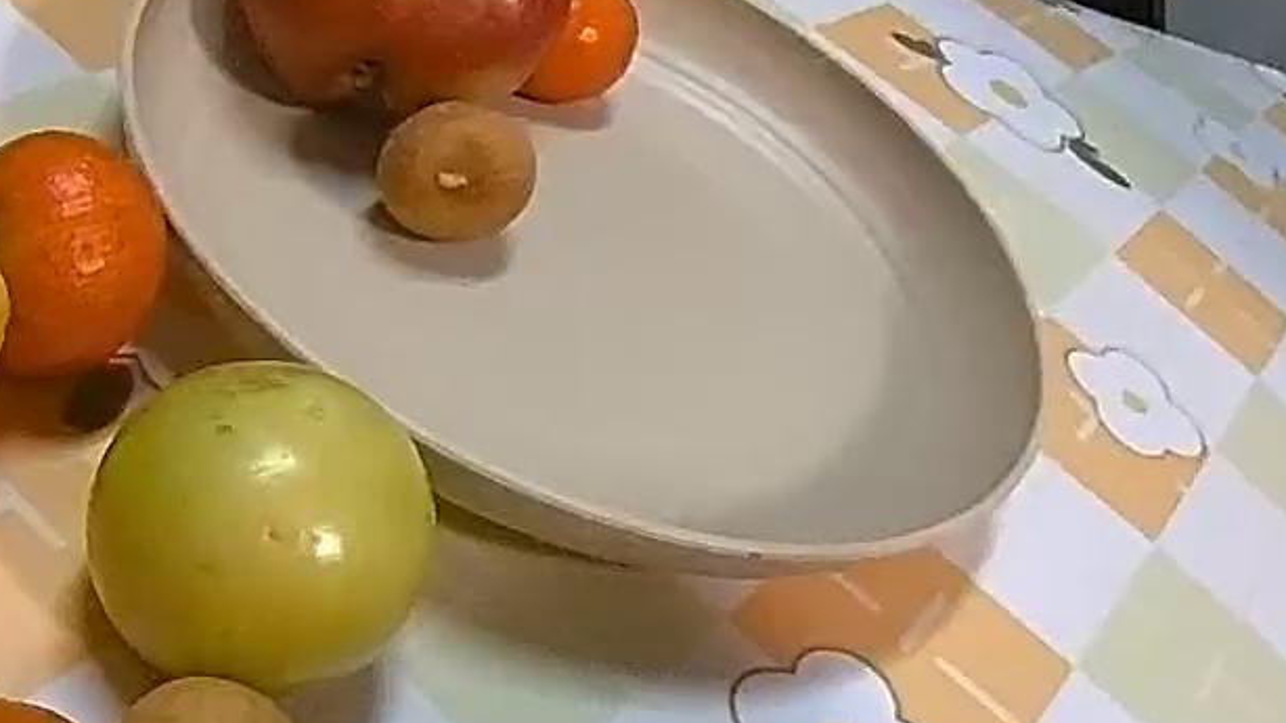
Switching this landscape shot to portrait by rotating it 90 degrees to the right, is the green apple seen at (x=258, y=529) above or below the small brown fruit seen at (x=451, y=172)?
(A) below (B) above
B
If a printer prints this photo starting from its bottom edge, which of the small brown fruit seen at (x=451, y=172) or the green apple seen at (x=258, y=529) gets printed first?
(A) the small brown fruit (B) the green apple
B
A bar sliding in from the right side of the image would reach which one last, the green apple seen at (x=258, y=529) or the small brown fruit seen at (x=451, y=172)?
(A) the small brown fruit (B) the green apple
B
